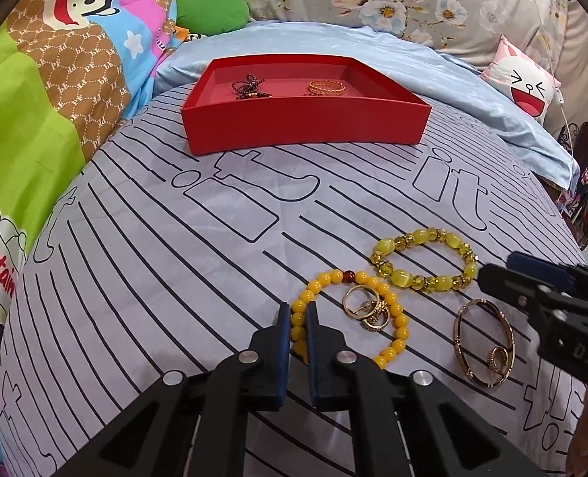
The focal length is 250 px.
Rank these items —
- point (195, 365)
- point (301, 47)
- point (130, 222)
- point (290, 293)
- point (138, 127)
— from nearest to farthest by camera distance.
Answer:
point (195, 365), point (290, 293), point (130, 222), point (138, 127), point (301, 47)

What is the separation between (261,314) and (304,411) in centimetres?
5.6

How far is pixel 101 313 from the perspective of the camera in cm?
11.6

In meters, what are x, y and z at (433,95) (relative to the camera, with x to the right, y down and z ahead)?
(0.275, -0.287, 0.373)

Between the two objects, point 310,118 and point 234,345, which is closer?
point 234,345

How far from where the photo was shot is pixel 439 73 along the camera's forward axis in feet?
1.531

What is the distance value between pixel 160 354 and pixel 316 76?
44.6 cm

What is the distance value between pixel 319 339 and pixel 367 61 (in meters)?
0.525

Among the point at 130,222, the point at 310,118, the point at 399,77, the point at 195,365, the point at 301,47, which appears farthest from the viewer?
the point at 301,47

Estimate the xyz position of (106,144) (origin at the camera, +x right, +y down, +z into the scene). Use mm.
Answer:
(-241, -123, 234)

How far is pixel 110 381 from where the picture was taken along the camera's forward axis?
9.3cm

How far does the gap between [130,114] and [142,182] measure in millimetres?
249

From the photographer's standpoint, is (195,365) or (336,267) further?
(336,267)

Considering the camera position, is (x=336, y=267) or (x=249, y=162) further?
(x=249, y=162)

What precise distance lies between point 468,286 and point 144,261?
0.220m

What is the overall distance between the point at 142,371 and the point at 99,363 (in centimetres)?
3.4

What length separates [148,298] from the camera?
0.127 metres

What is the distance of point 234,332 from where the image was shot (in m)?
0.120

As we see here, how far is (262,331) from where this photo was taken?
9.7cm

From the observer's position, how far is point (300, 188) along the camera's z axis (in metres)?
0.184

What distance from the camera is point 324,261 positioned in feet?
0.484

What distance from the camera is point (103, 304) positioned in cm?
12.0

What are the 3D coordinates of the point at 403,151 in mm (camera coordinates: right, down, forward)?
(114, -91, 229)
